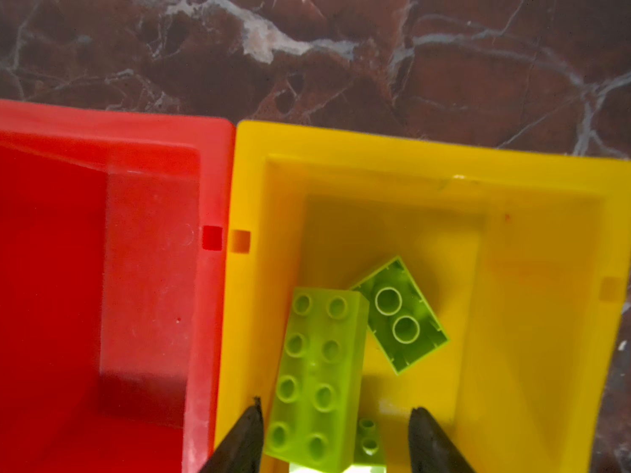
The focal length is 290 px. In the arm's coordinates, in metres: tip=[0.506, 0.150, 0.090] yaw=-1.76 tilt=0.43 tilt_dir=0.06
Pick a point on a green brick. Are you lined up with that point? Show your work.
Green brick: at (315, 405)
Spot straight below the gripper: (333, 394)
Error right in the picture ~ -0.006 m
Error up in the picture ~ -0.004 m
Picture right, in the arm's axes = (cos(yaw), sin(yaw)) = (cos(-1.76), sin(-1.76)) = (-0.188, -0.982)
Picture up, in the arm's axes = (-sin(yaw), cos(yaw)) = (0.982, -0.188)
Move = error right * picture right + error up * picture up = -0.006 * (-0.188, -0.982) + (-0.004) * (0.982, -0.188) = (-0.003, 0.007) m
Target = tip + move = (0.506, 0.150) + (-0.003, 0.007) = (0.503, 0.157) m
Length of the move = sqrt((-0.003)**2 + 0.007**2) = 0.008 m
Lined up (within 0.02 m)? 0.008 < 0.02, so yes
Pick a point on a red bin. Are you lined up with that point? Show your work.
Red bin: at (83, 202)
Spot straight below the gripper: (333, 394)
Error right in the picture ~ -0.142 m
Error up in the picture ~ 0.075 m
Picture right, in the arm's axes = (cos(yaw), sin(yaw)) = (cos(-1.76), sin(-1.76)) = (-0.188, -0.982)
Picture up, in the arm's axes = (-sin(yaw), cos(yaw)) = (0.982, -0.188)
Move = error right * picture right + error up * picture up = -0.142 * (-0.188, -0.982) + 0.075 * (0.982, -0.188) = (0.100, 0.125) m
Target = tip + move = (0.506, 0.150) + (0.100, 0.125) = (0.606, 0.275) m
Length of the move = sqrt(0.100**2 + 0.125**2) = 0.160 m
Lined up (within 0.02 m)? 0.160 >= 0.02, so no
